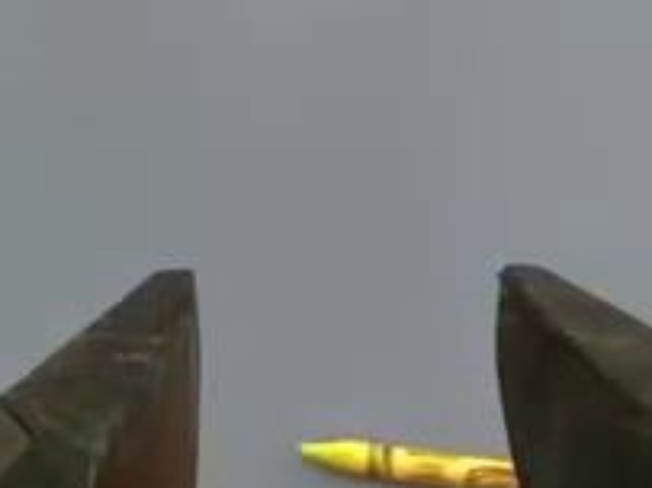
[request] how far away is the surface at <509, 85> from the camera in this shot
(Unit: inches) Format: JSON
[reply] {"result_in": 14.3}
[request] Not the pixel distance, the real one: how far is the surface at <316, 72> from the surface at <72, 152>? (Unit: inches) Format: JSON
[reply] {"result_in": 3.5}
[request] What is the Euclidean distance between the surface at <271, 17> and the surface at <573, 81>? (Unit: inches) Format: JSON
[reply] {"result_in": 4.3}
[request] What's the distance between the surface at <104, 264> and the surface at <509, 85>? (Unit: inches) Format: JSON
[reply] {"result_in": 5.9}
[request] Camera distance of the surface at <316, 72>? (Unit: inches) Format: JSON
[reply] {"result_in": 14.4}
[request] What distance is the surface at <271, 17> from the camera at? (Unit: inches) Format: JSON
[reply] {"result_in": 14.9}
